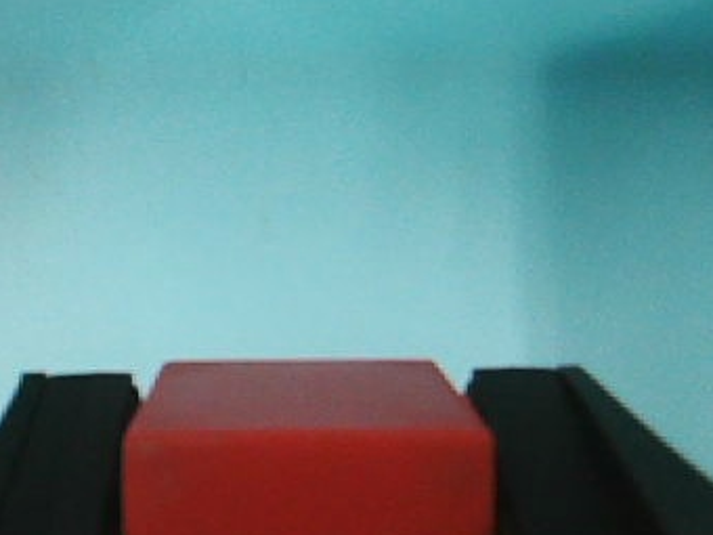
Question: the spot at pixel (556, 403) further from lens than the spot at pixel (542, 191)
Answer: No.

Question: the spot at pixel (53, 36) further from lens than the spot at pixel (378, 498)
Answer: Yes.

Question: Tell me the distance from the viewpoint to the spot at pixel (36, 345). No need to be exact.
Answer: 9 inches.

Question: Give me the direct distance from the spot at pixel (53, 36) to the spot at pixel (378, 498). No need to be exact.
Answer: 7 inches.

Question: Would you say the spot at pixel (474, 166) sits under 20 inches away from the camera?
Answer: Yes.

